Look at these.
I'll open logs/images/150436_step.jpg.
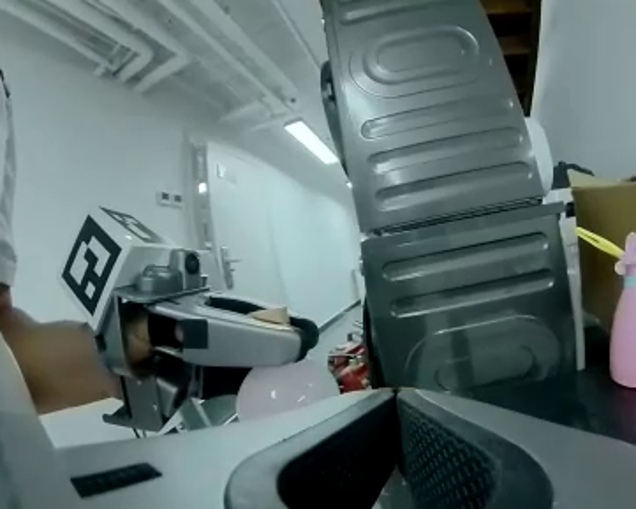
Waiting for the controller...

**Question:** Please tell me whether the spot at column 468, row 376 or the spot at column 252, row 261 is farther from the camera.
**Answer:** the spot at column 252, row 261

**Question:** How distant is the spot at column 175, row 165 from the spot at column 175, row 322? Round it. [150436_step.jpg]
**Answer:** 2.2 meters

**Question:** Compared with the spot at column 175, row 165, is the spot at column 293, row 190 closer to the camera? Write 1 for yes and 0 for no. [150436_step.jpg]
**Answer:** 0

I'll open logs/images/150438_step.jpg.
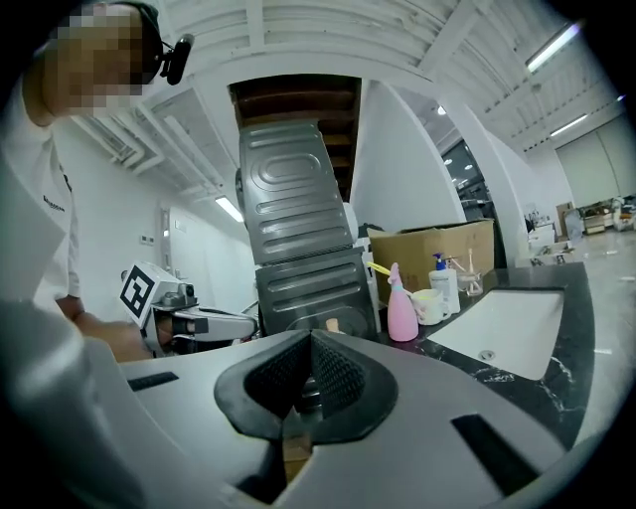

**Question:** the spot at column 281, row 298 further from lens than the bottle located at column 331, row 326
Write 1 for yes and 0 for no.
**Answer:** 1

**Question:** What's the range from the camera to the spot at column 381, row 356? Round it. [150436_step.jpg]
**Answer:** 0.6 meters

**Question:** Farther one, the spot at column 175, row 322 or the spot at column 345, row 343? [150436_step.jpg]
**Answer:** the spot at column 345, row 343

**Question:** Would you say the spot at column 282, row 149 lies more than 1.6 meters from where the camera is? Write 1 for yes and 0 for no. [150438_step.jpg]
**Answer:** 0

